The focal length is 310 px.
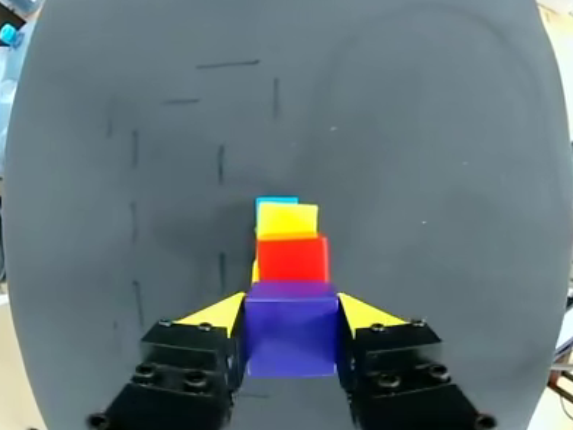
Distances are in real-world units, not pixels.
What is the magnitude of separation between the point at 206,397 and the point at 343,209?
20.3 centimetres

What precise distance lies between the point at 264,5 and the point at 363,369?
0.298 metres

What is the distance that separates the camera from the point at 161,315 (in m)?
0.253

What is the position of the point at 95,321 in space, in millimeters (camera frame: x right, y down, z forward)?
(-193, 114, 256)

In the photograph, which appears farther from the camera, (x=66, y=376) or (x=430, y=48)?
(x=66, y=376)

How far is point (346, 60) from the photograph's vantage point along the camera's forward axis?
0.242m

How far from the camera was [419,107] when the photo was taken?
241 mm

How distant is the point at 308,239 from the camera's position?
130 mm

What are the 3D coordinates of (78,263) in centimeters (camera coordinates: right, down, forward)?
(-20.8, 5.4, 25.5)

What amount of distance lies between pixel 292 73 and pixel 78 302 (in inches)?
12.18

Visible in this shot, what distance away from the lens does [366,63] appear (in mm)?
241

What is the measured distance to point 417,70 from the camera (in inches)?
9.44

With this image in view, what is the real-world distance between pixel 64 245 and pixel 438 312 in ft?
1.202

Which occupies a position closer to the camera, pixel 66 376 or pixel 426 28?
pixel 426 28

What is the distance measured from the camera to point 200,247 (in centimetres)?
25.0

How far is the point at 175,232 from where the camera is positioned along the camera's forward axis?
25.1 centimetres
